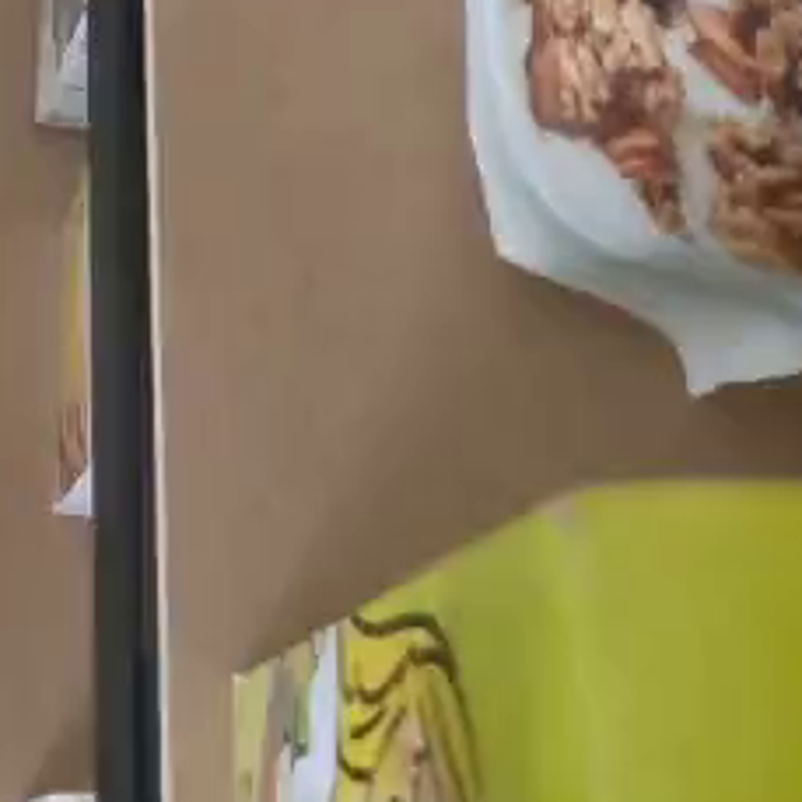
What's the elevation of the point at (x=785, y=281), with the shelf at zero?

0.040 m

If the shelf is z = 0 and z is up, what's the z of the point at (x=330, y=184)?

0.000 m

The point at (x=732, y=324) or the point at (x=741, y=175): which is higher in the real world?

The point at (x=741, y=175)

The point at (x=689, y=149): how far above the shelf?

0.049 m

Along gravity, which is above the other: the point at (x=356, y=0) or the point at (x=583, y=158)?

The point at (x=583, y=158)

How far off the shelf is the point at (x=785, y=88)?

0.071 m

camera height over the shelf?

0.275 m

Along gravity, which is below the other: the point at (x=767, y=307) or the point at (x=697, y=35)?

The point at (x=767, y=307)

